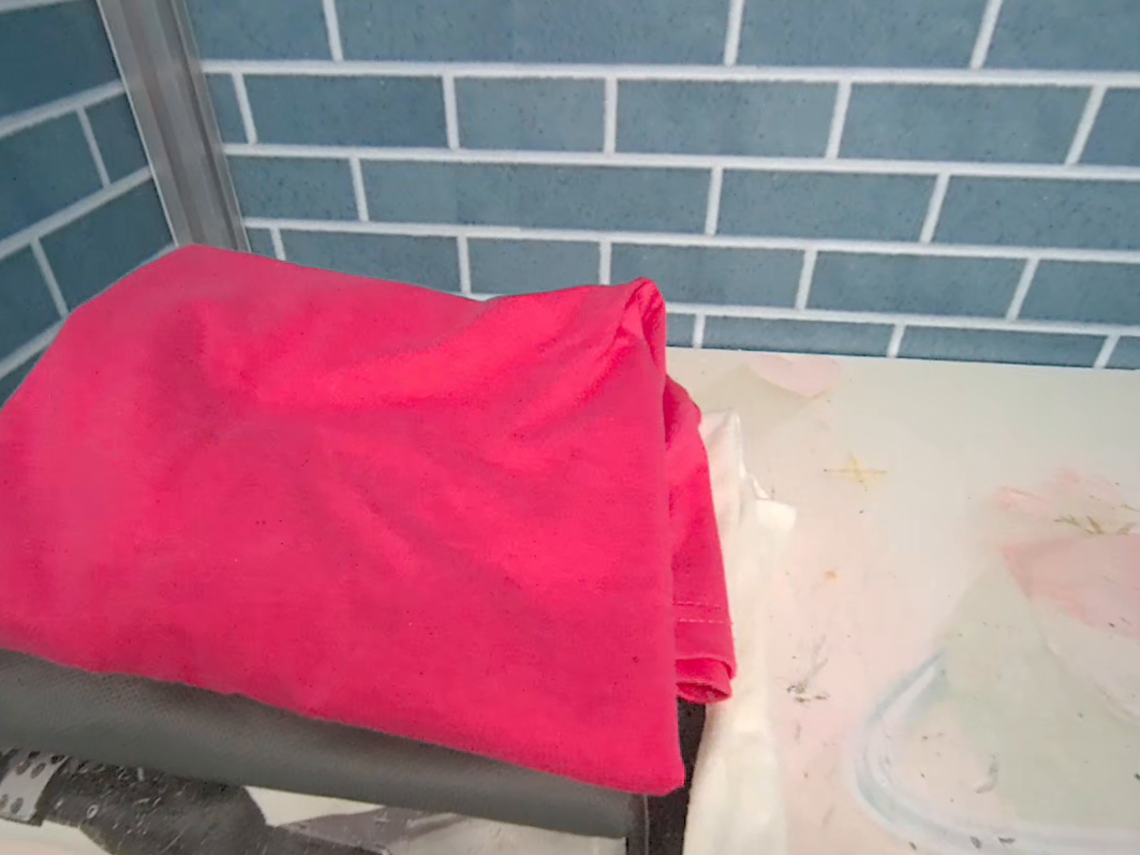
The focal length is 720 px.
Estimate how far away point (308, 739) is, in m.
0.188
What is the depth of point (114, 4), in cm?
38.3
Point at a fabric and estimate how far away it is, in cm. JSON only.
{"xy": [348, 500], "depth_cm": 20.6}
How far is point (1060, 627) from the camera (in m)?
0.274
